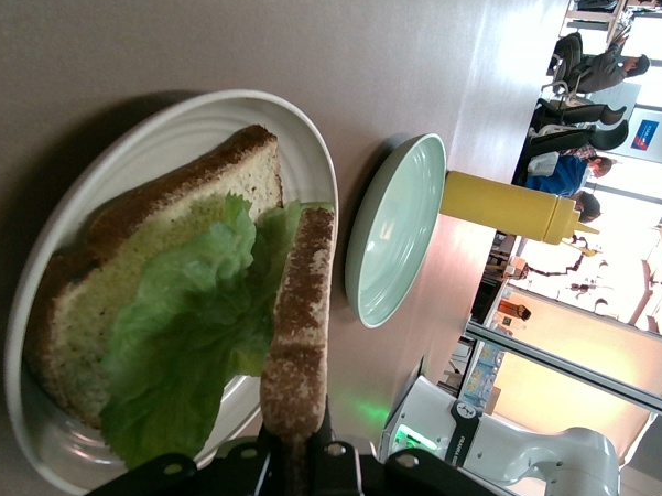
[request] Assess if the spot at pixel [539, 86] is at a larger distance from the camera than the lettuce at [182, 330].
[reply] Yes.
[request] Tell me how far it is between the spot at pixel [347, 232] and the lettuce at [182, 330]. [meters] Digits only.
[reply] 0.224
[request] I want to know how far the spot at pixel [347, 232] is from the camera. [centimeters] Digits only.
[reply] 37.0
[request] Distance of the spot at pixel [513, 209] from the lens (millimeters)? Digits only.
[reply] 555
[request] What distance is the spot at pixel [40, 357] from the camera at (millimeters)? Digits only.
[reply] 138
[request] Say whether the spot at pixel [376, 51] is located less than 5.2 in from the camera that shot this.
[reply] No.
